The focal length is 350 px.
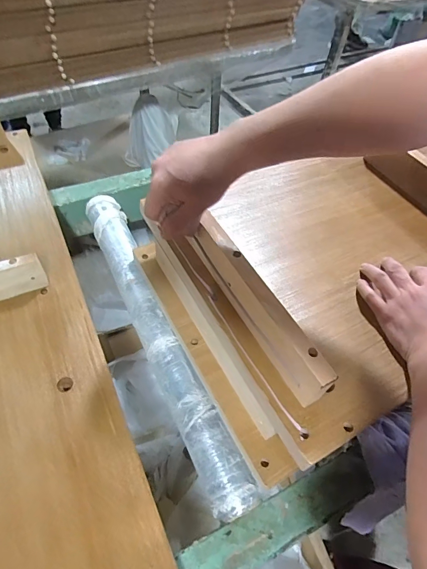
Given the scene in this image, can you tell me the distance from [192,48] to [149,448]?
3.795 ft

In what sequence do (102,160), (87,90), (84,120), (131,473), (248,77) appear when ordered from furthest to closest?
1. (248,77)
2. (84,120)
3. (102,160)
4. (87,90)
5. (131,473)

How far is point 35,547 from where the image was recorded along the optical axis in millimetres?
351

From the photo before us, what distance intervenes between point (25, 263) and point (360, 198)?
20.26 inches

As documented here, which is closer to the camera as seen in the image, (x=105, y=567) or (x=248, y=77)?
(x=105, y=567)

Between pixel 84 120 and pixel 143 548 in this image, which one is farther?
pixel 84 120

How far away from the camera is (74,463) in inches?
15.55

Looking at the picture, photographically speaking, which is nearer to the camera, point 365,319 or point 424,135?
point 424,135

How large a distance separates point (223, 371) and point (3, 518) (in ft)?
0.917

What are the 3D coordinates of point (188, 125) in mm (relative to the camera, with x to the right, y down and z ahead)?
(-151, -976, 2173)

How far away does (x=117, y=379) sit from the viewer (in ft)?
3.024

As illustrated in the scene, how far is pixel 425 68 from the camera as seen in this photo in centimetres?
26.3

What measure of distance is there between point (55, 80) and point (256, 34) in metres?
0.684

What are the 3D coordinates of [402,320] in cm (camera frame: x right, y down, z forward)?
(21.1, 4.0, 39.6)

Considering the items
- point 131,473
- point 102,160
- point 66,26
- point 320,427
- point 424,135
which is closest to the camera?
point 424,135

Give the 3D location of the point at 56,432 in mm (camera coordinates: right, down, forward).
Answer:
(-183, 172, 413)

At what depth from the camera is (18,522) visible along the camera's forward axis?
361mm

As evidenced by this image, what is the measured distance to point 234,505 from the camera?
0.409 m

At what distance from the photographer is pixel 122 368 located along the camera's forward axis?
0.929m

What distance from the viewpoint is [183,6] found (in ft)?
3.217

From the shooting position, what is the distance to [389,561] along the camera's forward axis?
97.7 cm

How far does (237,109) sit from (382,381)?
2.353m

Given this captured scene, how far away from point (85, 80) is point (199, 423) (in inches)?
38.20
